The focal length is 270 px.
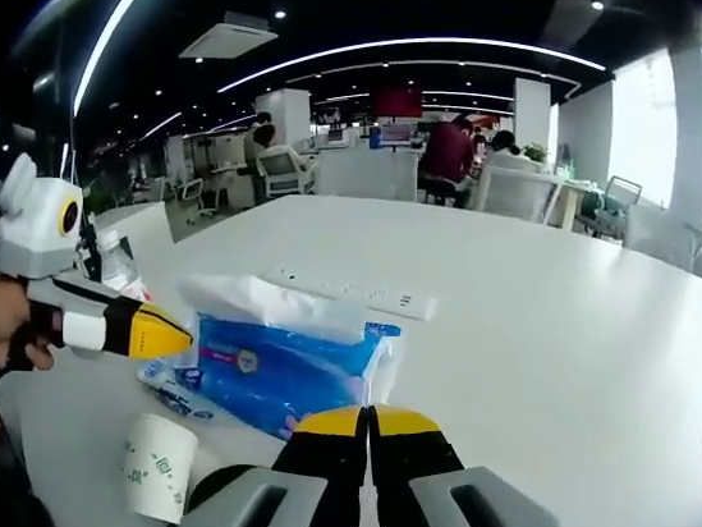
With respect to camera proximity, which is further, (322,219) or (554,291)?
(322,219)

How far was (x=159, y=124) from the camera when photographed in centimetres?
413.4

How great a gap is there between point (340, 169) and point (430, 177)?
118.7 centimetres

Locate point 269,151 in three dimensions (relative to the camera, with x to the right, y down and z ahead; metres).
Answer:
(-0.862, -1.192, 2.601)

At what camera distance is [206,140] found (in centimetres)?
437.3

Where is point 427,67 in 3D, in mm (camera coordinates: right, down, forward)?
(1373, -3695, 3918)

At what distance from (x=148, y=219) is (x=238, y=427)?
2.258m

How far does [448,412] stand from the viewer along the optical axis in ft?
0.731

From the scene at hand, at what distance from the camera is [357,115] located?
3.310 meters

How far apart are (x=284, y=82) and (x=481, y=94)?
373.3 centimetres

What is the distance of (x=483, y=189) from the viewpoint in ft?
3.526

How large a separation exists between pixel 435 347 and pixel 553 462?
0.200 metres

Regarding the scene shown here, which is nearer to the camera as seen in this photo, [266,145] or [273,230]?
[273,230]

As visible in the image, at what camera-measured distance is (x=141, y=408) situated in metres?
0.211

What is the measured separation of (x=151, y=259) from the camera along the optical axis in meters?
0.621

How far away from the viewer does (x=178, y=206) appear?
3.884 meters

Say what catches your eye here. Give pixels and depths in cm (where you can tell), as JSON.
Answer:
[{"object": "paper cup", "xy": [157, 467]}, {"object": "white bench", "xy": [544, 331], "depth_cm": 30.8}, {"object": "blue tissue pack", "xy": [288, 363], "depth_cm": 15.7}]

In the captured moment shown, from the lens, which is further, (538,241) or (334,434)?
(538,241)
